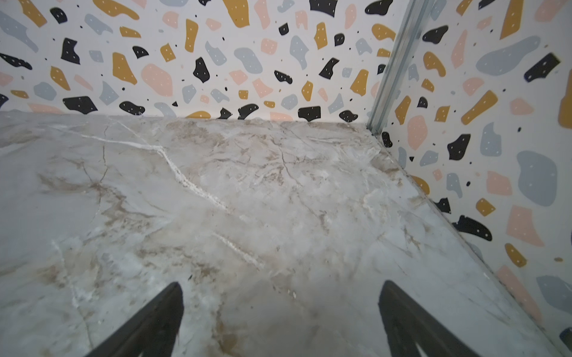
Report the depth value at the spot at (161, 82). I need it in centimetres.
41.5 cm

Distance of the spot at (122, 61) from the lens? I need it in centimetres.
38.7 cm

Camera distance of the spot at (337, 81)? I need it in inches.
18.1 in

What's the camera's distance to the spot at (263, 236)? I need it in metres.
0.232 m

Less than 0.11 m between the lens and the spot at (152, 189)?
no

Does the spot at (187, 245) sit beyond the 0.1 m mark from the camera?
yes

